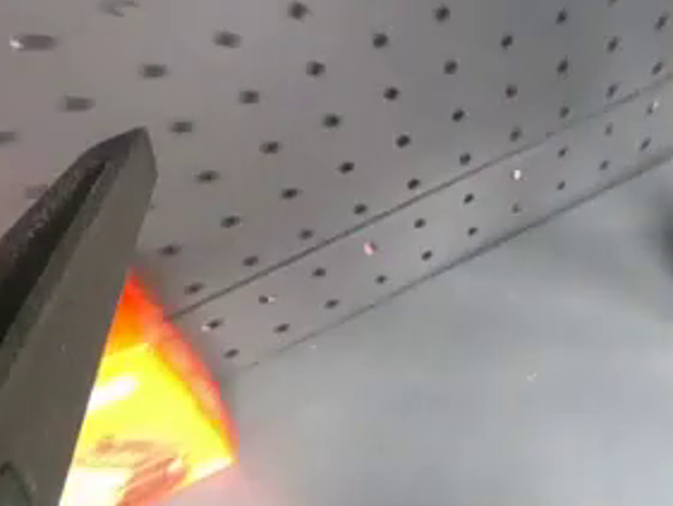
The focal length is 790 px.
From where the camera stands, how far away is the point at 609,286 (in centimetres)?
37.0

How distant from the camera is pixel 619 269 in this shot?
14.74 inches

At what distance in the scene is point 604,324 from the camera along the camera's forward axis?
0.359 metres

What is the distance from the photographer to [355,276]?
14.35 inches

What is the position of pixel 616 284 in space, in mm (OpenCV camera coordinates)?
(136, 15, 370)

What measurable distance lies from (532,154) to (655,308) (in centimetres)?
9.3

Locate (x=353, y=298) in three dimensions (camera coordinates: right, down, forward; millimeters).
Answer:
(9, 21, 375)

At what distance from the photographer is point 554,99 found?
1.079ft

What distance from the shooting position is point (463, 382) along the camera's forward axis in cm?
35.7

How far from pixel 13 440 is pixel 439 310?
0.304m

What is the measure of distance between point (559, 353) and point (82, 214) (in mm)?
287

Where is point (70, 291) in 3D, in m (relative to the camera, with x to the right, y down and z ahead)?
(-0.033, 0.005, 0.102)

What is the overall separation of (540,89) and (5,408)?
0.913 feet

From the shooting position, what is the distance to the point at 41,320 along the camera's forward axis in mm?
95

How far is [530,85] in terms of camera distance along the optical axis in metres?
0.318

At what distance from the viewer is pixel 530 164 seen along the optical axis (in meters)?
0.356
